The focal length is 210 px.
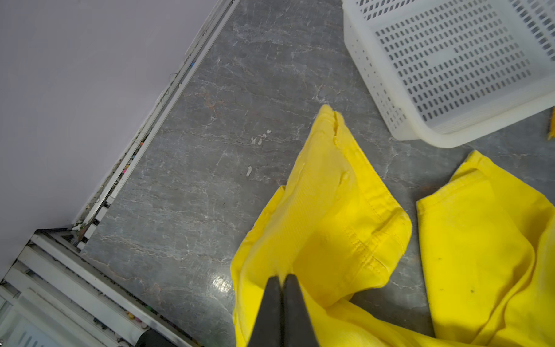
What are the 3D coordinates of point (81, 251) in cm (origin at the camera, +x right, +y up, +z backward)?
(-29.9, -11.1, -31.2)

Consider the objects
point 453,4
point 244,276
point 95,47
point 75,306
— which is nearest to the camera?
point 244,276

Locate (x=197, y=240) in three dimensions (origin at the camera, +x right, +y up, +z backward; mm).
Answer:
(-120, -94, -310)

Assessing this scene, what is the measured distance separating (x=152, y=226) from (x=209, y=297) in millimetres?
132

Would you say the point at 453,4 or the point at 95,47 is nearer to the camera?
the point at 95,47

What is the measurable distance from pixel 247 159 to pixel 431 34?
374mm

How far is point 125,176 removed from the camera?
34.7 centimetres

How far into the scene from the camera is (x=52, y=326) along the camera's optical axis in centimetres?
29.2

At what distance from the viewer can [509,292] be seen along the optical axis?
0.28 metres

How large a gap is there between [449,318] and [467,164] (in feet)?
0.66

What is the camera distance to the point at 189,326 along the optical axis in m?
0.29

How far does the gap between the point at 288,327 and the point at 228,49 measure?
400mm

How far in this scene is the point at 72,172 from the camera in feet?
1.06

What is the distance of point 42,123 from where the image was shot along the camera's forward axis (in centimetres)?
26.2

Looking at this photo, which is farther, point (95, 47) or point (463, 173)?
point (463, 173)

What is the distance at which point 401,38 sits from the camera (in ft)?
1.16

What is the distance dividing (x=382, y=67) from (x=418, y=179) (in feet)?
0.57

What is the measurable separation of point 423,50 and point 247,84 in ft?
0.99

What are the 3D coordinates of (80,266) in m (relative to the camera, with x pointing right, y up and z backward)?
(-0.296, -0.130, -0.308)

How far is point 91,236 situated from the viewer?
316 mm

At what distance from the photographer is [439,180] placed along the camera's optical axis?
316 mm

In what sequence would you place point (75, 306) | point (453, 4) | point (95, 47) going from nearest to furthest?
point (95, 47) → point (75, 306) → point (453, 4)
